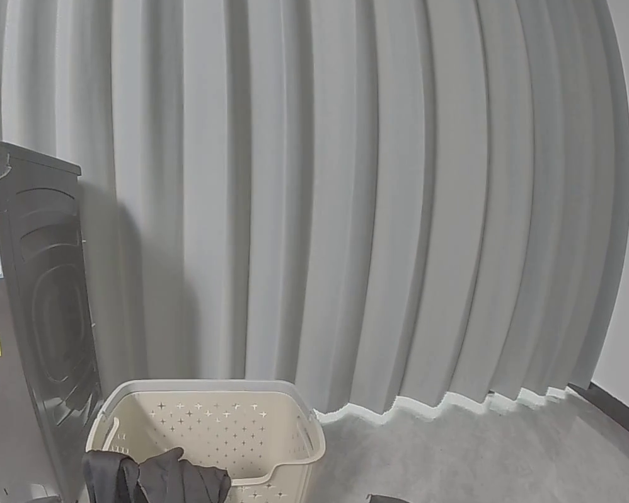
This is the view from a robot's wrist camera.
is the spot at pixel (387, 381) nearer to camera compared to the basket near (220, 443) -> no
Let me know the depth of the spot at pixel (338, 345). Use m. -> 1.078 m
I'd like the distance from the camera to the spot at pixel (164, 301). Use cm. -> 94.7 cm
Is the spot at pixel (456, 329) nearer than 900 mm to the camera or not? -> no
